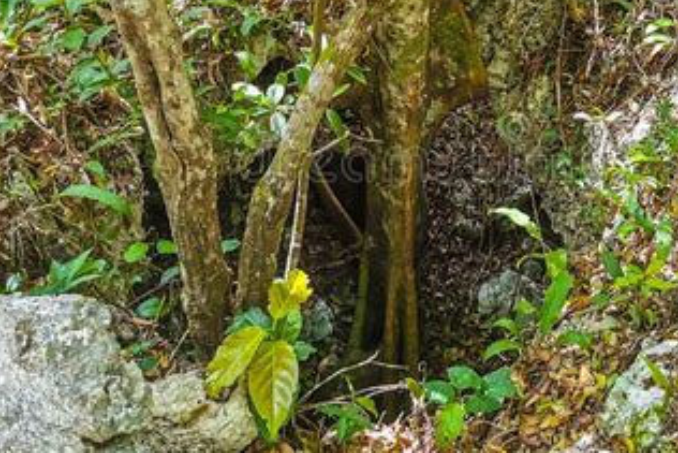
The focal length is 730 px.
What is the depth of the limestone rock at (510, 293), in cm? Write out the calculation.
Edge pixels: (478, 314), (538, 284)
Real size: about 33.7 cm
Size in the image = sqrt((538 - 478)^2 + (314 - 284)^2) = 67 px
Distance = focal length * real size / size in the image = 730 * 33.7 / 67 = 367.2 cm
